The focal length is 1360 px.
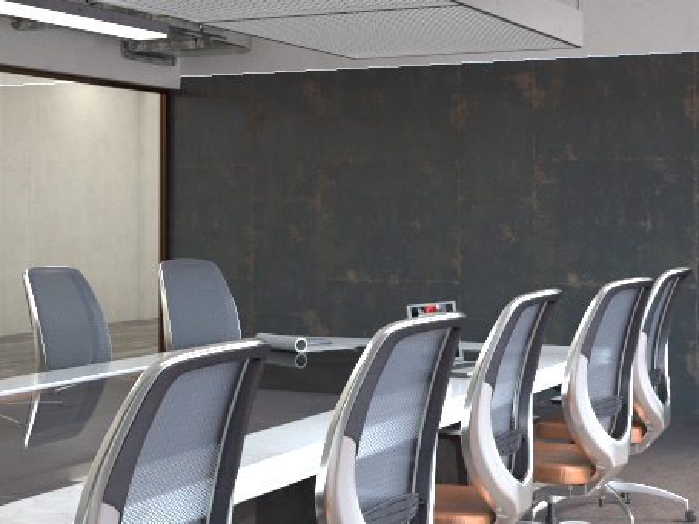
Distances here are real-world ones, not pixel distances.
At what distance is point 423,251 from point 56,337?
177 inches

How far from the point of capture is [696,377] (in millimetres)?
9449

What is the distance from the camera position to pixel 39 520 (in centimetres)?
303

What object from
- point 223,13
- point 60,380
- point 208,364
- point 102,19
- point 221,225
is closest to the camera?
point 208,364

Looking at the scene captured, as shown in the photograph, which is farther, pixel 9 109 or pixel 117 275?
pixel 117 275

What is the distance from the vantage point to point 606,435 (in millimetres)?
5104

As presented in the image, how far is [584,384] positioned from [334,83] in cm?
600

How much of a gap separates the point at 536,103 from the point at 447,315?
22.4 ft

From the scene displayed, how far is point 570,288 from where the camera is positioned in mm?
9845

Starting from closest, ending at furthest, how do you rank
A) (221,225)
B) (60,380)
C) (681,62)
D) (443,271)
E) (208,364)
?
(208,364) < (60,380) < (681,62) < (443,271) < (221,225)

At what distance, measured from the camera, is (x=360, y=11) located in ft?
19.5

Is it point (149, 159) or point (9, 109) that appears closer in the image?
point (9, 109)

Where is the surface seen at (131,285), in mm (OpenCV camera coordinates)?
(-1724, 175, 11005)

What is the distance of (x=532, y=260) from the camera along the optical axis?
32.7ft

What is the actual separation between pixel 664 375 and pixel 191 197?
5841 millimetres

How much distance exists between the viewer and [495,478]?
14.0ft

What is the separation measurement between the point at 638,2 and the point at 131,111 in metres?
4.10

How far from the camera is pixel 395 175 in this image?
10457 mm

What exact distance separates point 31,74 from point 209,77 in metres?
1.76

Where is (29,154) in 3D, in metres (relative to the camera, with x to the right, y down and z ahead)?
(-2.28, -0.78, 9.89)

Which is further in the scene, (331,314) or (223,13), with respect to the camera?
(331,314)

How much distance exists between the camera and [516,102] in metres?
9.99

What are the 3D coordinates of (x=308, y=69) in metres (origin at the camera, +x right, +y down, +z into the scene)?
(-0.33, -1.52, 10.77)
